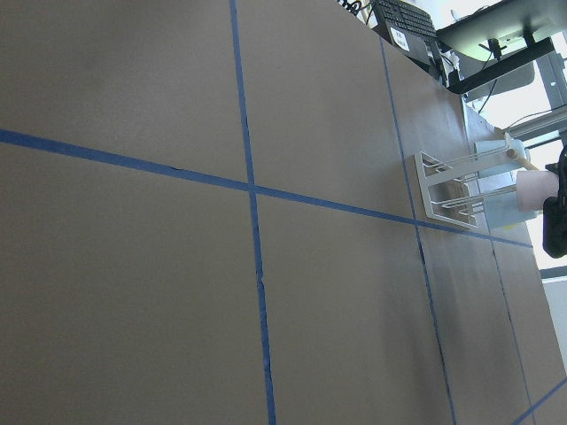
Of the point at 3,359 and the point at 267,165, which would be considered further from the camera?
the point at 267,165

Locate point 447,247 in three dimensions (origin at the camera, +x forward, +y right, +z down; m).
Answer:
(0.815, 0.324, 0.065)

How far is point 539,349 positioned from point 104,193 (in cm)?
116.4

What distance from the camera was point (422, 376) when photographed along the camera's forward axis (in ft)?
2.04

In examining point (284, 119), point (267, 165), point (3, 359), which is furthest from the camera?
point (284, 119)

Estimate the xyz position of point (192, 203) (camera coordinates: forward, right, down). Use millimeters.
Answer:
(398, -88, -11)

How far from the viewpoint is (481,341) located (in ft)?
2.67

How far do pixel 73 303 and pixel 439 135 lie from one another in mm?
866

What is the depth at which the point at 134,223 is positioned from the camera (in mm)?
348

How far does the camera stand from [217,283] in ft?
1.29

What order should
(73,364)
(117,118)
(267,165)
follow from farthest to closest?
1. (267,165)
2. (117,118)
3. (73,364)

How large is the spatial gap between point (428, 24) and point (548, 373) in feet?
3.66

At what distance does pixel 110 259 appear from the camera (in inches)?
12.83

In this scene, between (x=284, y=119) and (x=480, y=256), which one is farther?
(x=480, y=256)

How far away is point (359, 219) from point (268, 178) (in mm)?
183

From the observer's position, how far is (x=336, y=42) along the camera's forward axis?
0.70 meters

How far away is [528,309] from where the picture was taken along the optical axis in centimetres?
110.0

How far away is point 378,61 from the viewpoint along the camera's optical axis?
0.81 meters

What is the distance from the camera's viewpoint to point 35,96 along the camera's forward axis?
12.46 inches

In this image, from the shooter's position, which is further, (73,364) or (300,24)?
(300,24)

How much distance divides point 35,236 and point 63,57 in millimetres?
155

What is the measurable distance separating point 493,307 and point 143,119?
843 millimetres

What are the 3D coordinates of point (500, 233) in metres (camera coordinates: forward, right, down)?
(1.094, 0.577, 0.049)
